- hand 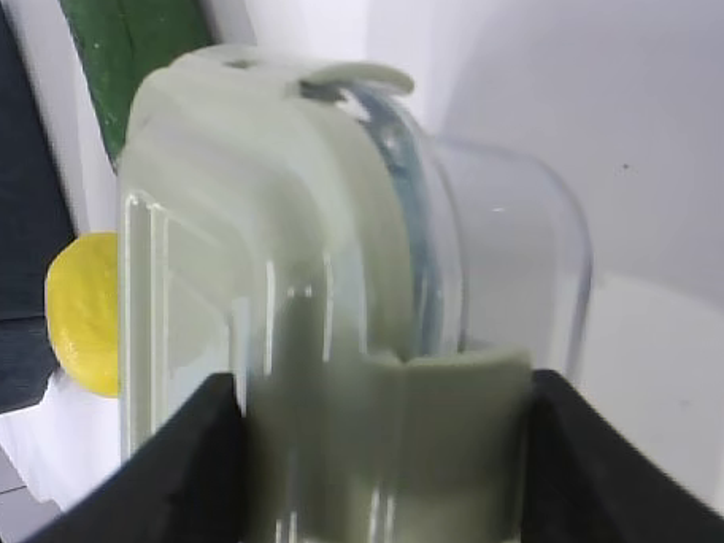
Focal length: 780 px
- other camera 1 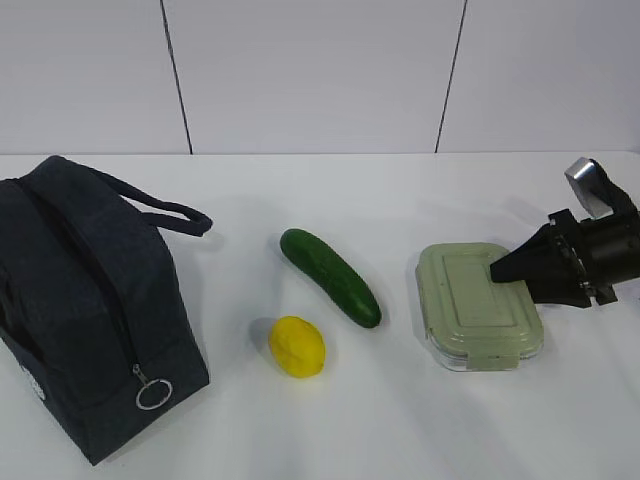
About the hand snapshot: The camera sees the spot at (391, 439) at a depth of 92 millimetres.
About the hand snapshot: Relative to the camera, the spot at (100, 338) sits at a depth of 299 millimetres.
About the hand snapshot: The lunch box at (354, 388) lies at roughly 92 millimetres from the camera.
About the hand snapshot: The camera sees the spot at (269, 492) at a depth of 104 millimetres.
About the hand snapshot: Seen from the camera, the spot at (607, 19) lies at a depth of 146 millimetres.
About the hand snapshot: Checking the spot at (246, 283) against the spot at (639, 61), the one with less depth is the spot at (246, 283).
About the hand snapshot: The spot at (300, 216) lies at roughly 97 millimetres from the camera.
